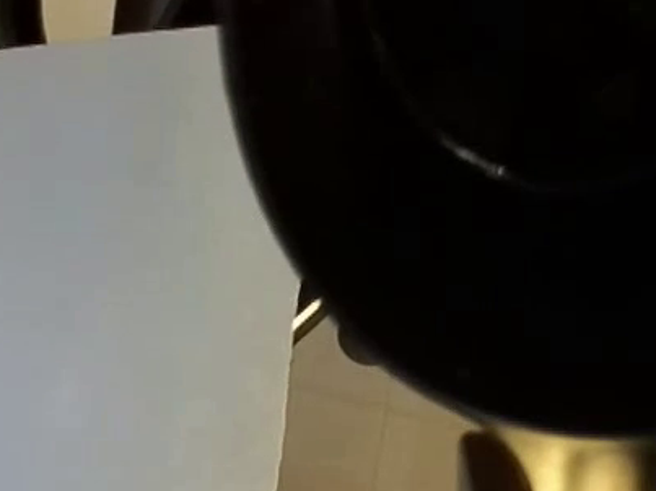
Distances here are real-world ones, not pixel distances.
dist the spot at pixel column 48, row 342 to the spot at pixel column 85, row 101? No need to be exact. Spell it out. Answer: four inches
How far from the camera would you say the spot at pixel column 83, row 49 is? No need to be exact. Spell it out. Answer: twenty inches
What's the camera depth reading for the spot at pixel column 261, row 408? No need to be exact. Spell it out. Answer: seventeen inches
